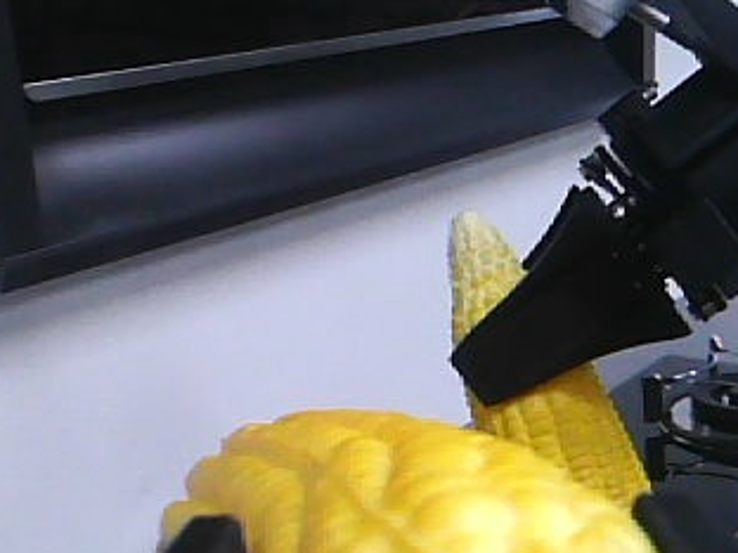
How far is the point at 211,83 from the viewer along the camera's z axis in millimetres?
873

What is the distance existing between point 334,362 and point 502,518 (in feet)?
3.250

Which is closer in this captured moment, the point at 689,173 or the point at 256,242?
the point at 689,173

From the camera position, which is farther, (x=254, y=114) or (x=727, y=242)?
(x=254, y=114)

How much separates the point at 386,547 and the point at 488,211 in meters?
1.145

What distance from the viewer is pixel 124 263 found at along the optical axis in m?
0.900

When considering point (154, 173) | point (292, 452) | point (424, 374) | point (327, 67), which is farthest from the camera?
point (424, 374)

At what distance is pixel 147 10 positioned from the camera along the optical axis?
81.5 centimetres

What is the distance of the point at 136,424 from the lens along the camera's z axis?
920mm

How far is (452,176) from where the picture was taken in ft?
3.874

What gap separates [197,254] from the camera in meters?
0.952

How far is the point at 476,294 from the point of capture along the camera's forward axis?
0.411 meters

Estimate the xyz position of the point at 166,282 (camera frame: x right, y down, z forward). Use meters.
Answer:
(-0.160, 0.006, 0.930)

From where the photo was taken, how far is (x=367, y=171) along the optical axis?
100.2cm

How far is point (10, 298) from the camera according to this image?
2.725 ft

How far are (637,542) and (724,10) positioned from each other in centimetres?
31.4

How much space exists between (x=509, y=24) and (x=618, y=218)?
0.762m

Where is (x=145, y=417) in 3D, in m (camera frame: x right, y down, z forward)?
(-0.176, 0.112, 0.926)

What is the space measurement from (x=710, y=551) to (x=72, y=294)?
81.5cm

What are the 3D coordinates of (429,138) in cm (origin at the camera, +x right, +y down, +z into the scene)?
(5.4, -12.4, 105.0)

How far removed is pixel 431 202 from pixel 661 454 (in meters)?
0.334

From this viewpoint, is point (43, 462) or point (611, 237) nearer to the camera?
point (611, 237)

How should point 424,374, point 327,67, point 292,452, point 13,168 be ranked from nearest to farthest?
point 292,452 < point 13,168 < point 327,67 < point 424,374
